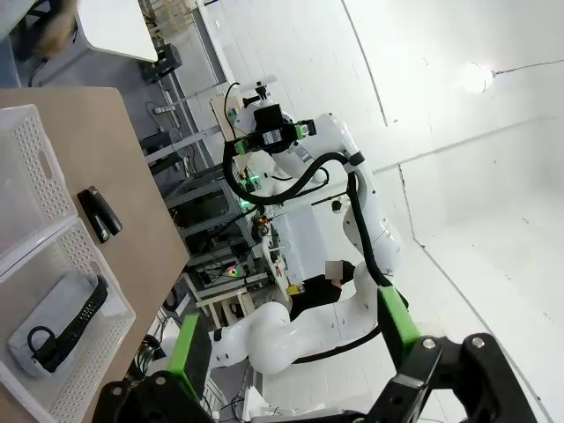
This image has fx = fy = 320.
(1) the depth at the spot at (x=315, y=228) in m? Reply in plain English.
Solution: The spot at (x=315, y=228) is at a depth of 2.62 m.
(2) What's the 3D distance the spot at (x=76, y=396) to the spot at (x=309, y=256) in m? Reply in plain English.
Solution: A straight line from the spot at (x=76, y=396) to the spot at (x=309, y=256) would be 2.41 m long.
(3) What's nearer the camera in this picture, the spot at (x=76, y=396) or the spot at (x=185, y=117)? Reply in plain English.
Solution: Checking the spot at (x=76, y=396) against the spot at (x=185, y=117), the one with less depth is the spot at (x=76, y=396).
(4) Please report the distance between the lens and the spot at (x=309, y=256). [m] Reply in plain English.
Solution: The estimated depth of the spot at (x=309, y=256) from the camera is 2.70 m.
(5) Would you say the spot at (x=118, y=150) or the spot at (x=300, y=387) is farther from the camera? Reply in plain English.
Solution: Between the spot at (x=300, y=387) and the spot at (x=118, y=150), the one that lies farther from the camera is the spot at (x=300, y=387).
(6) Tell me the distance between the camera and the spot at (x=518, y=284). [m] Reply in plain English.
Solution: The spot at (x=518, y=284) is at a depth of 2.92 m.
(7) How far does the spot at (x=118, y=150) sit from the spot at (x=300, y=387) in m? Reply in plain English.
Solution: The Euclidean distance from the spot at (x=300, y=387) to the spot at (x=118, y=150) measures 3.15 m.
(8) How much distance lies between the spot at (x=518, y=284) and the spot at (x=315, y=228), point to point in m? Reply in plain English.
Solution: The distance from the spot at (x=518, y=284) to the spot at (x=315, y=228) is 2.54 m.
